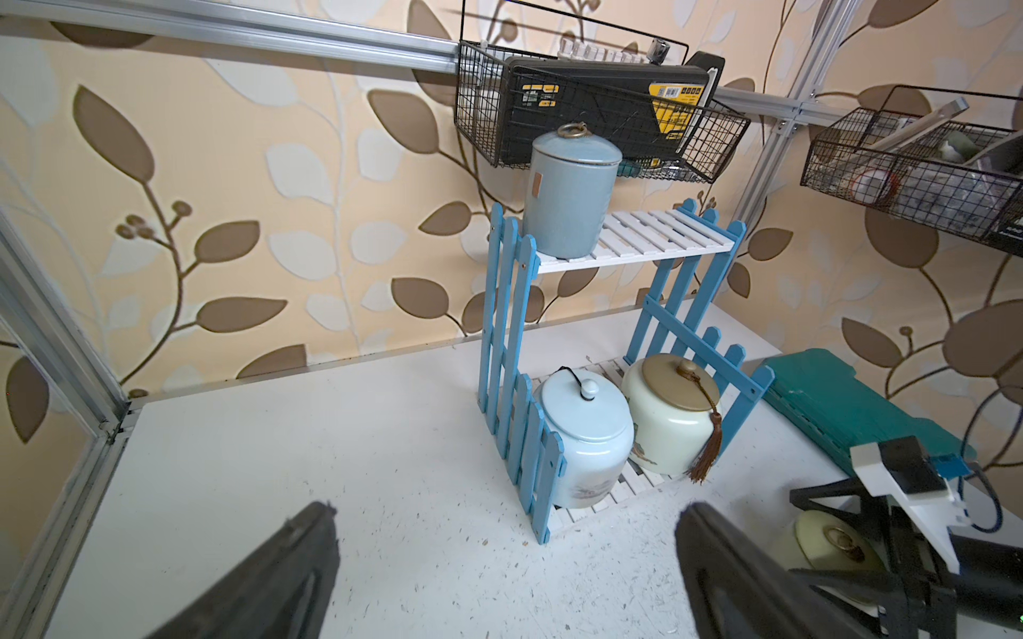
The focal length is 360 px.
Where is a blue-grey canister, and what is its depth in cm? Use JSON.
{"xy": [573, 167], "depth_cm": 29.0}
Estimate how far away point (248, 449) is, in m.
0.445
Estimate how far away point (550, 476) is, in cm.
33.2
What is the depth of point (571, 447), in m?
0.359
